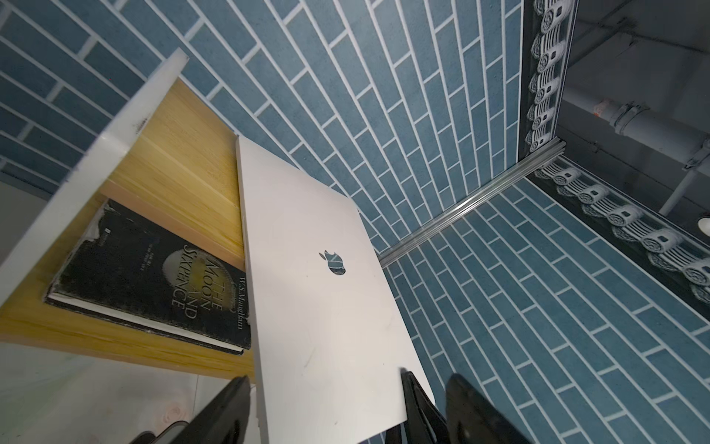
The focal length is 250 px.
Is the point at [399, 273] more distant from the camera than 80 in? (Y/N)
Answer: N.
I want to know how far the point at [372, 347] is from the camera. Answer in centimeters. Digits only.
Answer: 23.4
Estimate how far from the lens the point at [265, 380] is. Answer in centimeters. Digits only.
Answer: 14.7
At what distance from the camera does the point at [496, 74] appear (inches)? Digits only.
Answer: 20.5
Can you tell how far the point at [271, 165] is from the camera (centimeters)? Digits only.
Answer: 30.4
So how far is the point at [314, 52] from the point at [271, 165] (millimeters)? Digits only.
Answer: 226
